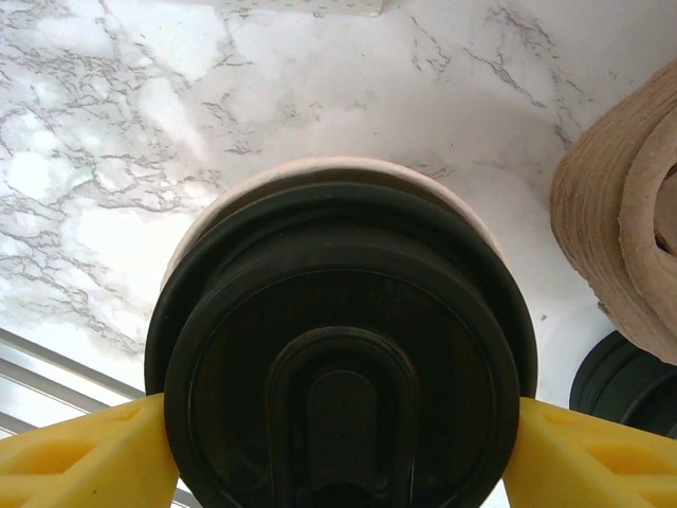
Input: To keep a tool well away from the coffee at column 341, row 349, on which side of the loose lid at column 626, row 383 should it wait, right or left in the image?
Output: right
Input: Which way should the wrist shift in the image, left or right, to go from hovering above the loose lid at column 626, row 383 to hovering above the coffee at column 341, row 349?
Output: left
